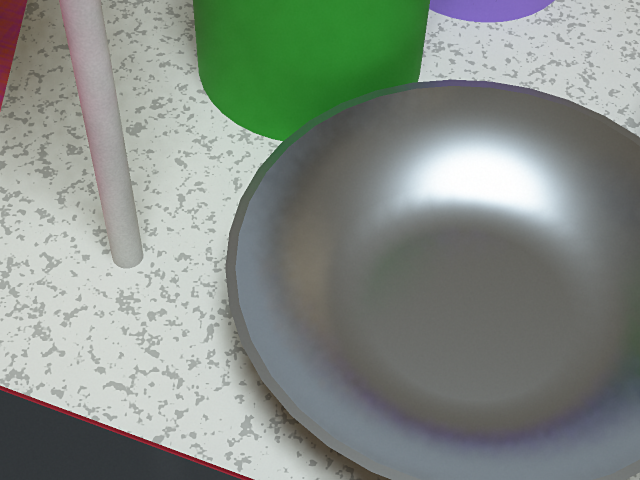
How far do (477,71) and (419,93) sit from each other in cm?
5.7

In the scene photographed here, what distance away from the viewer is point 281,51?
36.6 centimetres

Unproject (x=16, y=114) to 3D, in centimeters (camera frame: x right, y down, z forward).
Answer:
(-11.0, -4.6, 40.6)

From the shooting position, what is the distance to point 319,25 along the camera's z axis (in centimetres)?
35.6

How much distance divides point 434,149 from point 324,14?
63mm

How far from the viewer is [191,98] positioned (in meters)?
0.41

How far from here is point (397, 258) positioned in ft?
1.20

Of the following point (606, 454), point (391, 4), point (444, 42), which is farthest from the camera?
point (444, 42)

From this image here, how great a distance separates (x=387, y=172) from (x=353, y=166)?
0.01 metres

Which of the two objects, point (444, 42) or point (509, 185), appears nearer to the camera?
point (509, 185)

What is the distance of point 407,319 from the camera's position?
1.157 feet

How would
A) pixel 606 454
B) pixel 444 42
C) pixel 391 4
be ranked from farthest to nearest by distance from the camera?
pixel 444 42
pixel 391 4
pixel 606 454

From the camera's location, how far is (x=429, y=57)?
429mm

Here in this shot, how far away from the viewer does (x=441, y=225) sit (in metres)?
0.38

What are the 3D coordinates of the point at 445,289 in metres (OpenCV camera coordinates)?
(0.041, 0.016, 0.360)

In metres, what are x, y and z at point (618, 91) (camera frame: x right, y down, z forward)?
(0.113, -0.056, 0.421)

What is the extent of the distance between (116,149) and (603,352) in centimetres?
16.1

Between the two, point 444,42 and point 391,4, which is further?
point 444,42

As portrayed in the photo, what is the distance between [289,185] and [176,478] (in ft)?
0.33

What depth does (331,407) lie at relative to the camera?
1.052ft

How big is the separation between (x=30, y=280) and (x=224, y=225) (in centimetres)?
6.6

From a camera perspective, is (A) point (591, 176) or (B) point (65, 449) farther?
(A) point (591, 176)

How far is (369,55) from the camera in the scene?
373 millimetres
